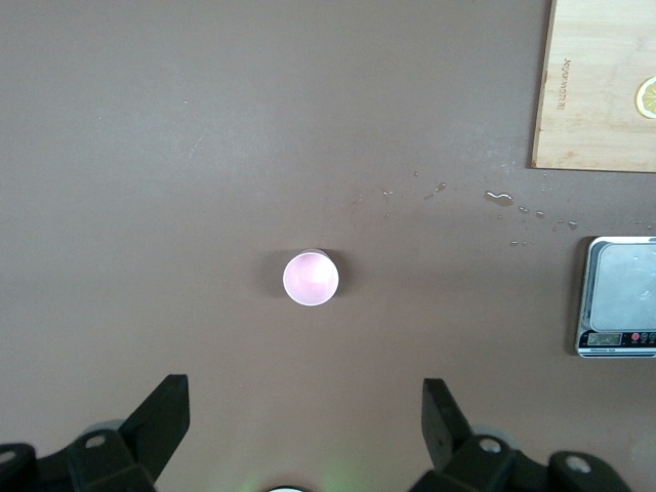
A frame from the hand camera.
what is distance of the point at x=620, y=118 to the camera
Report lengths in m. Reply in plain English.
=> Seen from the camera, the point at x=620, y=118 lies at a depth of 0.582 metres.
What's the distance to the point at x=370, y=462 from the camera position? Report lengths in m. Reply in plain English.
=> Measured from the camera, the point at x=370, y=462 is 0.705 metres away.
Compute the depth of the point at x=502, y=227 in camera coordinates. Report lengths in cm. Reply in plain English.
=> Seen from the camera, the point at x=502, y=227 lies at a depth of 62.5 centimetres.
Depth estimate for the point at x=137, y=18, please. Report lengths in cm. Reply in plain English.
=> From the lens, the point at x=137, y=18 is about 55.9 centimetres away.
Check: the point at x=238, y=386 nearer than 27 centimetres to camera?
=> No
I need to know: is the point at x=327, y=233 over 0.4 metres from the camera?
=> Yes
